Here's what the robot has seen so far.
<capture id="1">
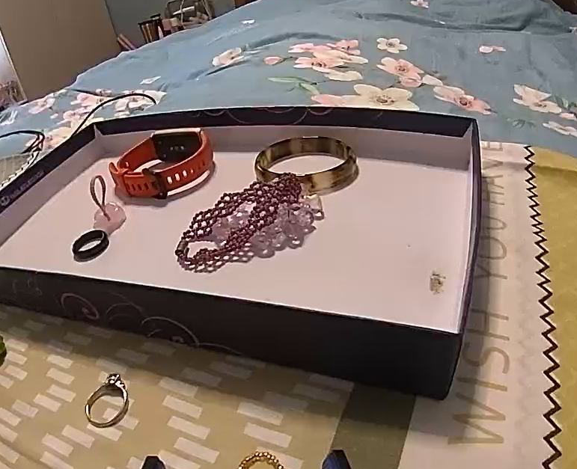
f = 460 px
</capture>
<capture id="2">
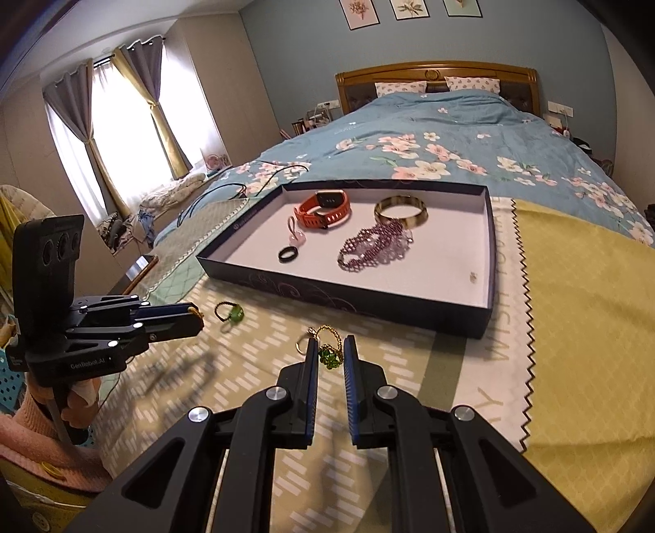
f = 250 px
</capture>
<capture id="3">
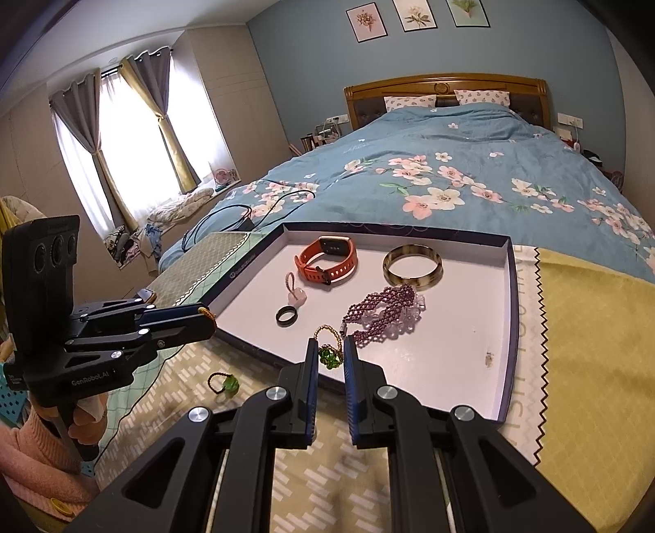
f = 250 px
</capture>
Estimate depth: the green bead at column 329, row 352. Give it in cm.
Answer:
13.1
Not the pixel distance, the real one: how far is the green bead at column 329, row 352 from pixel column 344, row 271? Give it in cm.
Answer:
14.4
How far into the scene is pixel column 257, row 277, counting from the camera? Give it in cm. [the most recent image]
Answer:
32.1
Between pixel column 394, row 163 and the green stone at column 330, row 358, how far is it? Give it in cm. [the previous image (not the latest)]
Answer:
54.3
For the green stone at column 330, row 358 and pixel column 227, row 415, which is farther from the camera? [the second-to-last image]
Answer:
green stone at column 330, row 358
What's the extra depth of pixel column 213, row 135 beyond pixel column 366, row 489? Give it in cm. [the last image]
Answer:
190.3
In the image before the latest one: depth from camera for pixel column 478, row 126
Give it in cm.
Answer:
89.1
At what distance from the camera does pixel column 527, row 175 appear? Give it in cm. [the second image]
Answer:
48.2
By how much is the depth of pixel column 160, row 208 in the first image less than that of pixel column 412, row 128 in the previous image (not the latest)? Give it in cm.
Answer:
50.1
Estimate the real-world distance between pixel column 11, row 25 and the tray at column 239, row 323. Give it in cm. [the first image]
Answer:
265.1
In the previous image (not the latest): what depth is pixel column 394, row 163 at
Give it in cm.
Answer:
53.5
